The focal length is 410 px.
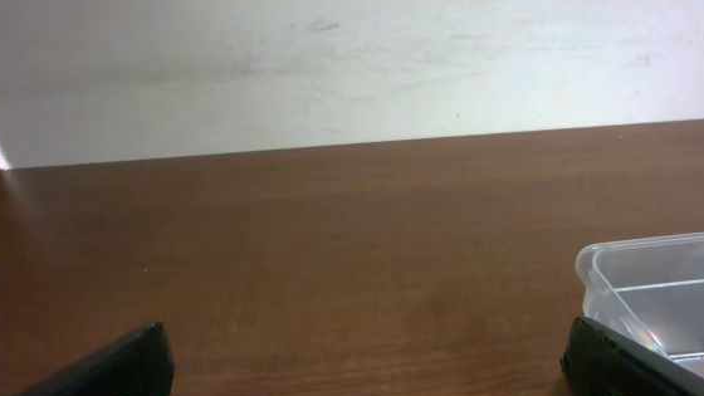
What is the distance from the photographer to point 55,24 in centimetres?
55.6

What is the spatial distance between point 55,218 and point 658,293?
0.61 meters

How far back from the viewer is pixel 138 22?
55.2 centimetres

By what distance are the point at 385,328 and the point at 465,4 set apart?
0.44 metres

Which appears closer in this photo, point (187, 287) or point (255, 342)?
point (255, 342)

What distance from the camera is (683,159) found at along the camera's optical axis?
50.0 centimetres

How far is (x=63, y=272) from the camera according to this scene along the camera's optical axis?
0.42m

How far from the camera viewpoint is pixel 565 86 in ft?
1.91

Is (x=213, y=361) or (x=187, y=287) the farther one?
(x=187, y=287)

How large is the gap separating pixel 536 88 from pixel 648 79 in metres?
0.17

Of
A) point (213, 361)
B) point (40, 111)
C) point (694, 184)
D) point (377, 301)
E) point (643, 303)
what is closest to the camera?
point (643, 303)

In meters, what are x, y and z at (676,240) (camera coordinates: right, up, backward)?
(0.185, -0.024, -0.220)

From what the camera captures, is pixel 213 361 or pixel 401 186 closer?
pixel 213 361

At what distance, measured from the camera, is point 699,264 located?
22.7 centimetres

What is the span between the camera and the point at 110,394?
0.08 meters

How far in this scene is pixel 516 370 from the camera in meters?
0.27

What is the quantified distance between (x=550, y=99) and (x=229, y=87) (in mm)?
471

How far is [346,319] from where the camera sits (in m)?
0.33

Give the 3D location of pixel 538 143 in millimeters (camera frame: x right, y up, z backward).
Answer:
(270, 78, -574)

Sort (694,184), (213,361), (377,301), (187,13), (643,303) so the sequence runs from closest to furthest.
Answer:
(643,303), (213,361), (377,301), (694,184), (187,13)

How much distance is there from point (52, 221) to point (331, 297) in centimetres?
37.9

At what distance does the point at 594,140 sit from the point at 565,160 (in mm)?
88

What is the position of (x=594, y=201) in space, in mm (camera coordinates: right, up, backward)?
(267, -4, -435)
